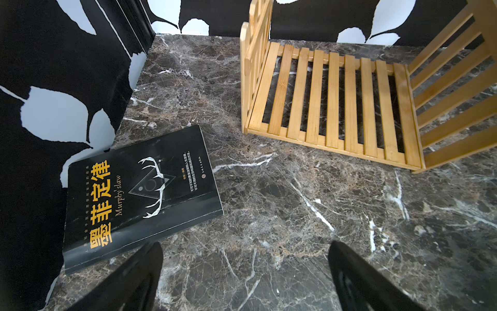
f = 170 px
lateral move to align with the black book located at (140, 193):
Left by 15 centimeters
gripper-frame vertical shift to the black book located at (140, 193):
Down by 8 centimeters
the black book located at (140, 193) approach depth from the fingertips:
14 centimeters
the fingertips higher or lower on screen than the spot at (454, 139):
Lower
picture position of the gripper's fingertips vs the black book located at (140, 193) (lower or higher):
Lower
